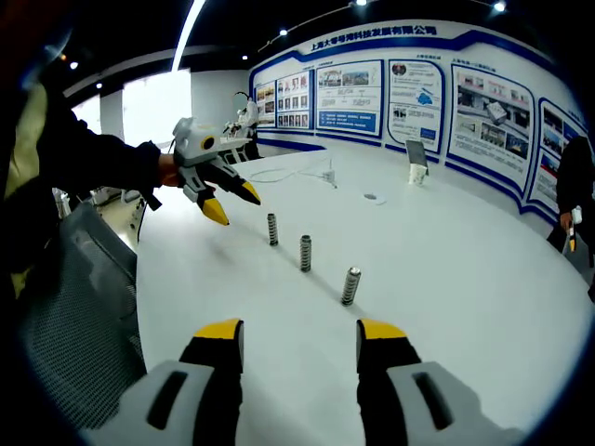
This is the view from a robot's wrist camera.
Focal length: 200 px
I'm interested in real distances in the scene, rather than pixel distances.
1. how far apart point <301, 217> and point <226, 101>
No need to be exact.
approximately 469 cm
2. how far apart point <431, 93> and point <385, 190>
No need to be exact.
approximately 176 cm
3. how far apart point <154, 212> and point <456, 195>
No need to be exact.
approximately 110 cm
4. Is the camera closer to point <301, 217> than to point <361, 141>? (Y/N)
Y
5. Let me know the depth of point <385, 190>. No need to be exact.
approximately 59 cm
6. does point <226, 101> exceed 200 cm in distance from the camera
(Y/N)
Y
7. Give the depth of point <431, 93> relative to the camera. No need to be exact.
approximately 127 cm
